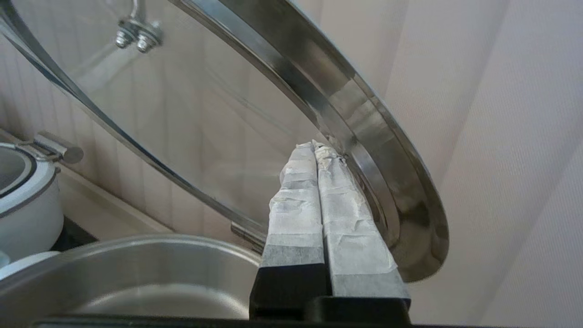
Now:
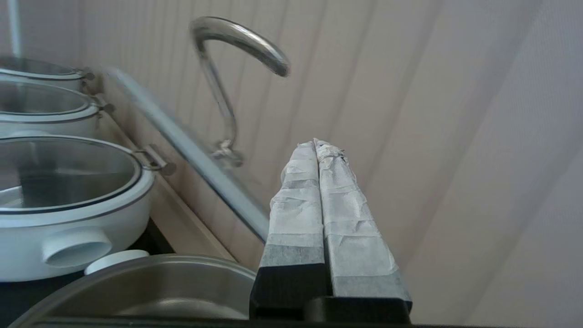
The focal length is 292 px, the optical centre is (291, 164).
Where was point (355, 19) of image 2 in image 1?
out of view
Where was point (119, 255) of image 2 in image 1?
[20, 262]
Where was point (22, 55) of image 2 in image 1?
out of view
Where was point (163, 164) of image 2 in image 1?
[62, 150]
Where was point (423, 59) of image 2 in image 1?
out of view
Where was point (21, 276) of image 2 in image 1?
out of view
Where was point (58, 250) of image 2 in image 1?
out of view
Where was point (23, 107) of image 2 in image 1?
out of view
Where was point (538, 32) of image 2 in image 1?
out of view
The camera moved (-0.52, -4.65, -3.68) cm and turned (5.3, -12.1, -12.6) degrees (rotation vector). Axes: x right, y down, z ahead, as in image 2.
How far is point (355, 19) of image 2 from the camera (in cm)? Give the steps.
In image 1: out of view, so can't triangulate
Estimated depth ≈ 34.4 cm
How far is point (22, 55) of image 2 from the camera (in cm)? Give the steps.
In image 1: out of view, so can't triangulate
Estimated depth ≈ 121.3 cm
